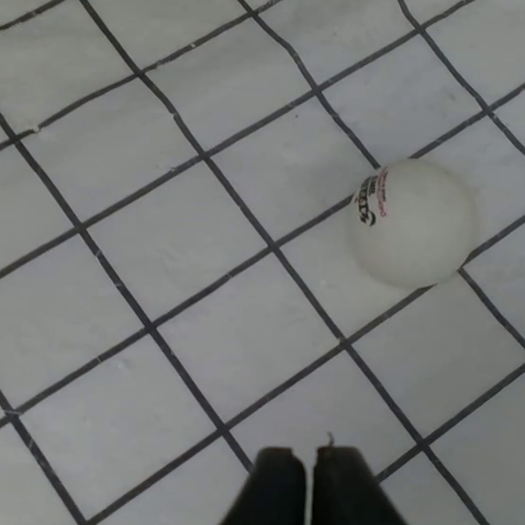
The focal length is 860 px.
To grasp the white table tennis ball, the gripper must open about 3.8 cm.
The white table tennis ball appears at a camera distance of 25.0 cm.
